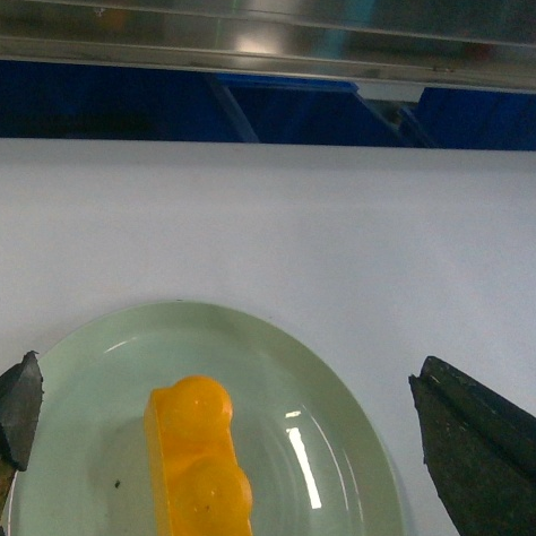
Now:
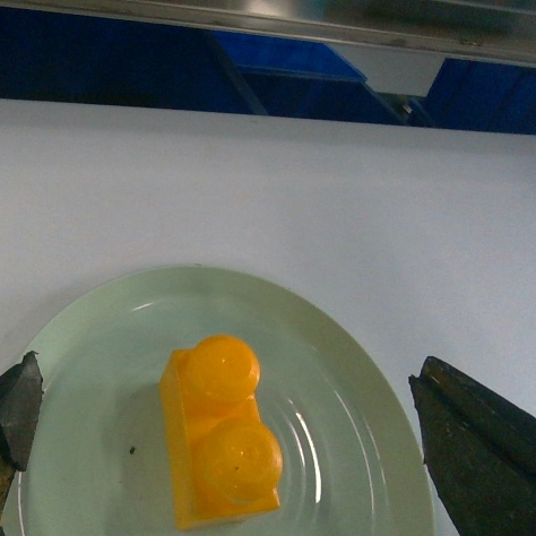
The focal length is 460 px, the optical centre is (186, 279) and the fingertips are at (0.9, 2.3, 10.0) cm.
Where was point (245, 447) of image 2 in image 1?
[216, 486]
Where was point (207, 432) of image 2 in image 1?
[183, 470]
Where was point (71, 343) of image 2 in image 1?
[59, 380]
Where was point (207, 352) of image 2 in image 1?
[182, 393]
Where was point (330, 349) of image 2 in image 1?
[311, 380]
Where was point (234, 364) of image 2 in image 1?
[206, 405]
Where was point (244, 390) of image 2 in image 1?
[217, 429]
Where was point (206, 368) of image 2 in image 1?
[181, 408]
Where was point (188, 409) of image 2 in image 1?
[166, 448]
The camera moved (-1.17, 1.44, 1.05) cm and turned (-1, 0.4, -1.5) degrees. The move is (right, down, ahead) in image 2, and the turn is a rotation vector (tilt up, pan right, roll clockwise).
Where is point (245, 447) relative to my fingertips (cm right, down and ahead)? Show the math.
Same point in image 1: (216, 486)
Lens distortion: small
With the camera's turn undone = (216, 486) rotated by (1, -0.4, 1.5) degrees = (207, 477)
Disparity in x = 207 - 245 = -38 px
Pixels from centre = 207 - 186 = 21 px
Depth = (focal length × move right - pixels from centre × move ahead) / disparity = (460 × (-1.17) - 21 × 1.05) / (-38) = (-538.2 - 22.05) / (-38) = -560.25 / (-38) = 14.7 cm
Right of the camera = (x - centre x) × depth / focal length = (245 - 186) × 14.7 / 460 = 1.9 cm
Down from the camera = (y - centre y) × depth / focal length = (447 - 279) × 14.7 / 460 = 5.4 cm
From the fingertips = (right, down, depth) - fingertips = (1.9, 5.4, 14.7) - (0.9, 2.3, 10.0) = (1.0, 3.1, 4.7) cm
Would closing now pinch that exact spot? no
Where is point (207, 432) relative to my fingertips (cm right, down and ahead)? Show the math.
Same point in image 1: (183, 470)
Lens distortion: small
With the camera's turn undone = (183, 470) rotated by (1, -0.4, 1.5) degrees = (175, 460)
Disparity in x = 175 - 207 = -32 px
Pixels from centre = 175 - 186 = -11 px
Depth = (focal length × move right - pixels from centre × move ahead) / disparity = (460 × (-1.17) - (-11) × 1.05) / (-32) = (-538.2 - (-11.55)) / (-32) = -526.65 / (-32) = 16.5 cm
Right of the camera = (x - centre x) × depth / focal length = (207 - 186) × 16.5 / 460 = 0.8 cm
Down from the camera = (y - centre y) × depth / focal length = (432 - 279) × 16.5 / 460 = 5.5 cm
From the fingertips = (right, down, depth) - fingertips = (0.8, 5.5, 16.5) - (0.9, 2.3, 10.0) = (-0.1, 3.2, 6.5) cm
Would closing now pinch that exact spot? no
